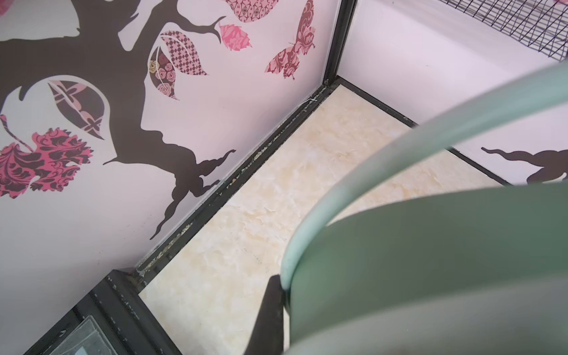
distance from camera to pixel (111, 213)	36.8 centimeters.
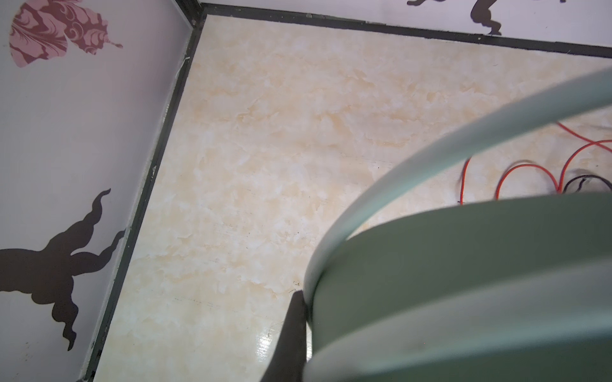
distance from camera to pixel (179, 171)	39.3 centimeters.
